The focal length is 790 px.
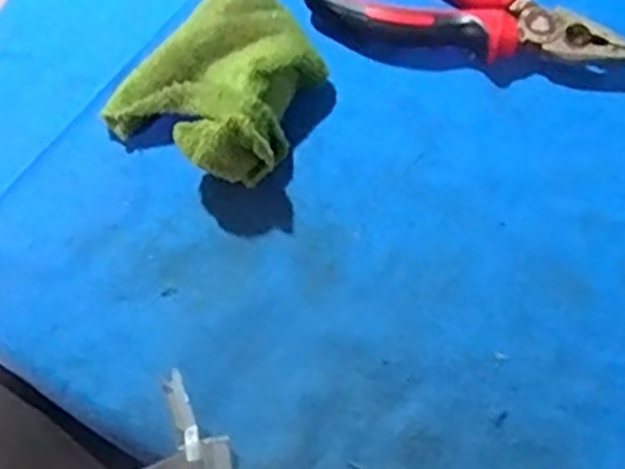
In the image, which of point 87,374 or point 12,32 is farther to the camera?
point 12,32

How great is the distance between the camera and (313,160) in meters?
0.372

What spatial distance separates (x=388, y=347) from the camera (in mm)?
342

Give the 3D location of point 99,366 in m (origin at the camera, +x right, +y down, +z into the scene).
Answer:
(-0.092, 0.057, 0.344)

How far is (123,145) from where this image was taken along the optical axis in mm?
380

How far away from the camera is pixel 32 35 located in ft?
1.319

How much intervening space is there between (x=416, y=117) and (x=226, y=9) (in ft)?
0.338

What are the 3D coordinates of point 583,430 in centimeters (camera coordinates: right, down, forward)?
(11.2, 8.1, 32.3)

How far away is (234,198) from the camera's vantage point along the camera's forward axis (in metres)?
0.366

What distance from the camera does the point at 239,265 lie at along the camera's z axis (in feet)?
1.169

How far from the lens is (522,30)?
1.215ft

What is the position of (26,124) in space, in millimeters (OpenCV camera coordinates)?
(-139, -53, 387)

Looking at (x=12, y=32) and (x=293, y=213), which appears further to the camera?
(x=12, y=32)

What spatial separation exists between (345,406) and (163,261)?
0.344ft

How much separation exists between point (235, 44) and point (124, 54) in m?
0.065

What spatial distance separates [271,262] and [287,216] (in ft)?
0.077

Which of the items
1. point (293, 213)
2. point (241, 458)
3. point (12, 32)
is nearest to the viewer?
point (241, 458)

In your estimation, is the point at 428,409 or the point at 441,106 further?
the point at 441,106

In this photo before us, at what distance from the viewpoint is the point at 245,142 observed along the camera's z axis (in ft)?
1.100

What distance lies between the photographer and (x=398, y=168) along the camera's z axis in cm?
37.1

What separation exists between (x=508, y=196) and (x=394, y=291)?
2.78 inches

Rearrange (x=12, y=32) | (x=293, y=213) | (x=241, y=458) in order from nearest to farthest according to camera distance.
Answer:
(x=241, y=458), (x=293, y=213), (x=12, y=32)

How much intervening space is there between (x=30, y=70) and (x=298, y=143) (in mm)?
141
